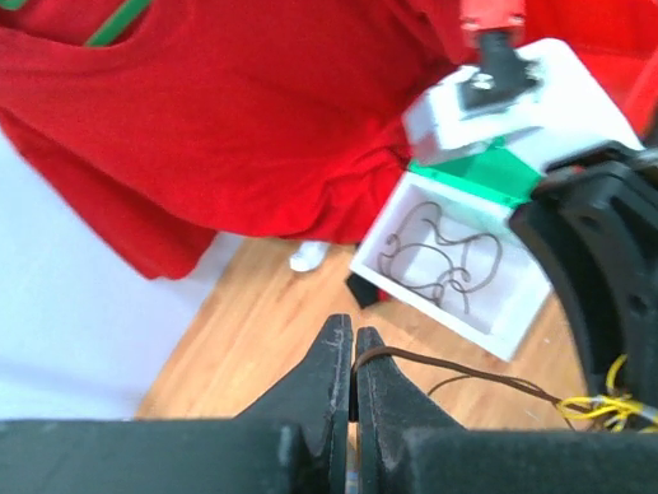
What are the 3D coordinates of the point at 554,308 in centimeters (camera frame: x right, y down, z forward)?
(21.4, 5.9, 50.8)

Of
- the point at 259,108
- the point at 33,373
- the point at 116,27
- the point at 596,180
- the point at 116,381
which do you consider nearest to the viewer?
the point at 596,180

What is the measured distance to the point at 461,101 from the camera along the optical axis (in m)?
0.186

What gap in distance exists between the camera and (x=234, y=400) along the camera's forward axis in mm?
713

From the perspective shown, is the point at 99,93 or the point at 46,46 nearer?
the point at 46,46

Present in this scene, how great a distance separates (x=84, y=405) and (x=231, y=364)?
0.705 ft

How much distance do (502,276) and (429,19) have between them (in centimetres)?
25.7

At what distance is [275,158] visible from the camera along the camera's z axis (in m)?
0.662

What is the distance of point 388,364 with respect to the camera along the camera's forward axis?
0.355ft

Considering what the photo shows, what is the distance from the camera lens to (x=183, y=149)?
0.613 meters

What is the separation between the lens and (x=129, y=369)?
2.574 feet

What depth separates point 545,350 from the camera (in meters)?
0.497

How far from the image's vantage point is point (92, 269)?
69.9 centimetres

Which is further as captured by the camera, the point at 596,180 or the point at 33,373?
the point at 33,373

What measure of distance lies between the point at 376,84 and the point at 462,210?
178mm

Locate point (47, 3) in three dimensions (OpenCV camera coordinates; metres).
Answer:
(-0.231, -0.200, 0.466)

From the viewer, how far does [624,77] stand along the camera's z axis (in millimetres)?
558

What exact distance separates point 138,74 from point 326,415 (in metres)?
0.513

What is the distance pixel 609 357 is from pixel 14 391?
70.8 centimetres

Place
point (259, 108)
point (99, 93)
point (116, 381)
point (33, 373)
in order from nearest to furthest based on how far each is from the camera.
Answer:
point (99, 93), point (259, 108), point (33, 373), point (116, 381)

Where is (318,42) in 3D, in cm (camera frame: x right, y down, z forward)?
(-0.9, -19.6, 53.5)

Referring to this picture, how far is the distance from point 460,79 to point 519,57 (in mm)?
21
